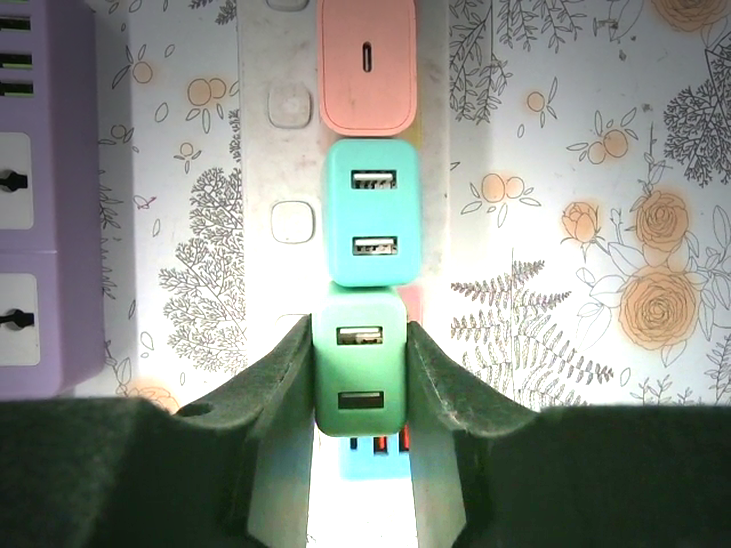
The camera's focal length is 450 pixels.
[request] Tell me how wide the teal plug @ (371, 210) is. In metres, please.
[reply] 0.026
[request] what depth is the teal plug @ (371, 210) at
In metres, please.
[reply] 0.122
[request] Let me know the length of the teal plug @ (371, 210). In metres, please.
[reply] 0.040
